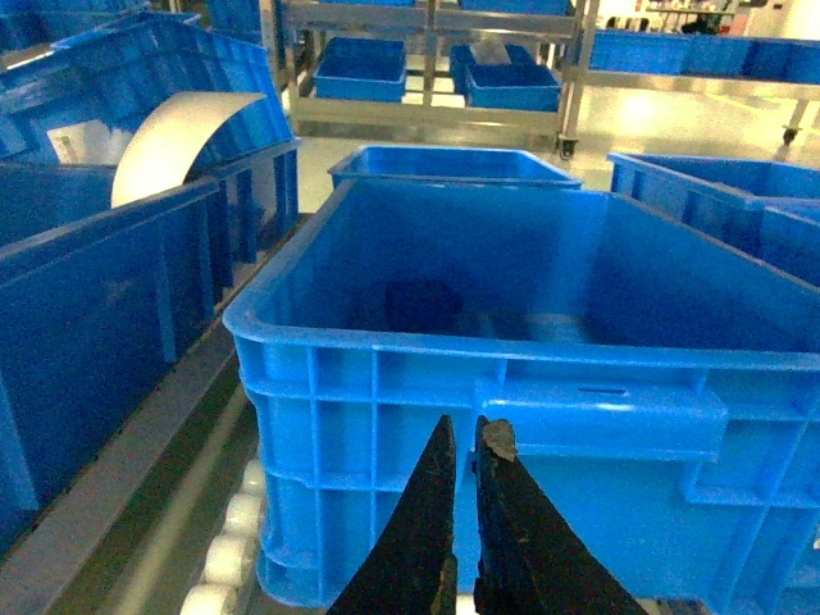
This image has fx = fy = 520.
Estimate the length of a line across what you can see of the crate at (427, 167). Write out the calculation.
True span ≈ 33.1 cm
Opposite edges: (333, 167), (555, 167)
Span in the image = 555 − 333 = 222 px
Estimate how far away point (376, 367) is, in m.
0.213
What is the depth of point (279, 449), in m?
0.240
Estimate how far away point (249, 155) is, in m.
0.705
